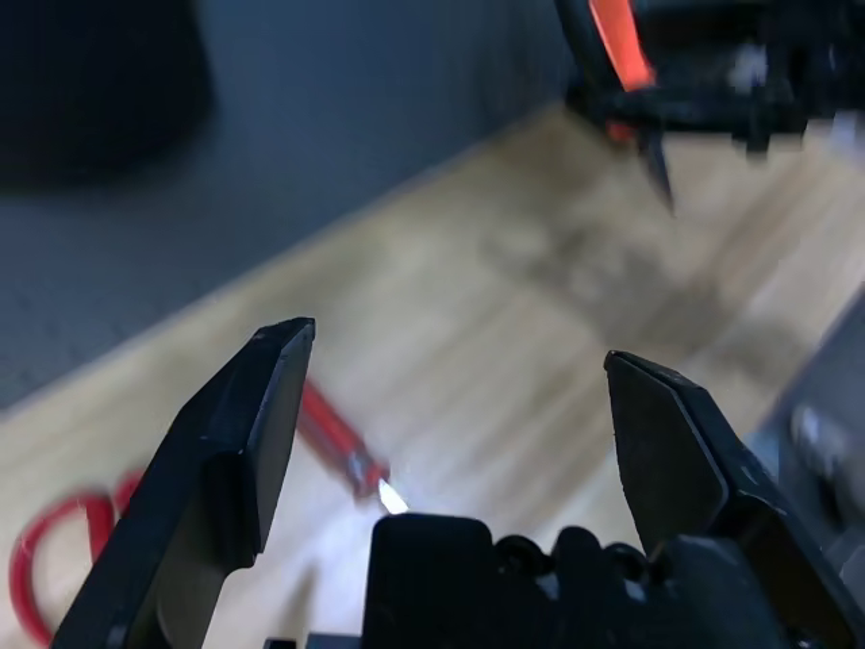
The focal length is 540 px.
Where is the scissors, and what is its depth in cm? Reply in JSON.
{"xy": [100, 506], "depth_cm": 27.3}
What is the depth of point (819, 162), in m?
0.452
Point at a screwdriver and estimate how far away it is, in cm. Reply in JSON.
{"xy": [338, 445], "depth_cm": 28.9}
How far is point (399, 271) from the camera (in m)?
0.369
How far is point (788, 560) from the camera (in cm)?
7.3
